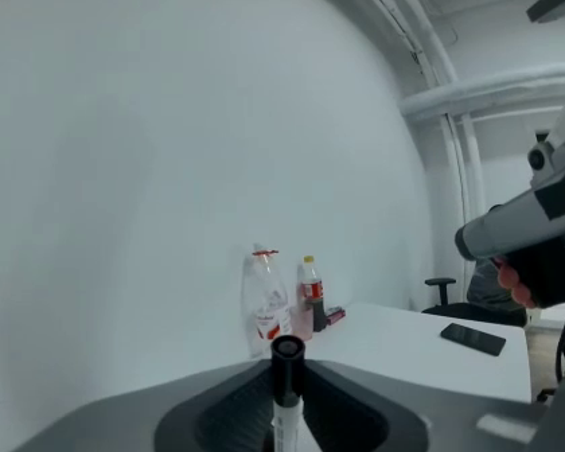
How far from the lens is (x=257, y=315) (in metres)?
0.420

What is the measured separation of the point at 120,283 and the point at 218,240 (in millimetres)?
202

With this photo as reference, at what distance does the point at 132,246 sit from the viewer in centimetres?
30.1

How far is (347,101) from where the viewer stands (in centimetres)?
83.2

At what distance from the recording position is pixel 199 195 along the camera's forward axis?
1.305 feet

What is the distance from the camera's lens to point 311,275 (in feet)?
1.815

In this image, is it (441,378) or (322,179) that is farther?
(322,179)

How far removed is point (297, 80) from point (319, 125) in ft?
0.578

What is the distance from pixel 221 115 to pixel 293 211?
0.992 ft

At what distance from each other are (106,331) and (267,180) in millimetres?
462

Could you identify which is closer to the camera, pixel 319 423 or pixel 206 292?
pixel 319 423

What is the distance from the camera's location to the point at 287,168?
56.3cm

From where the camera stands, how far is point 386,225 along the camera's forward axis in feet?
3.075

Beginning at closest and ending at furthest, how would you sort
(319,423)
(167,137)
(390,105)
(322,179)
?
(319,423)
(167,137)
(322,179)
(390,105)

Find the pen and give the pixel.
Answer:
[285, 432]

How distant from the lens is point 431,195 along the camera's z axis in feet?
5.215

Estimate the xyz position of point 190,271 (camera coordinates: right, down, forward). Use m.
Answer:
(-0.178, 0.082, 0.364)

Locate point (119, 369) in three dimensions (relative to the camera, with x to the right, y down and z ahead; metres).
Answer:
(-0.284, 0.229, 0.236)
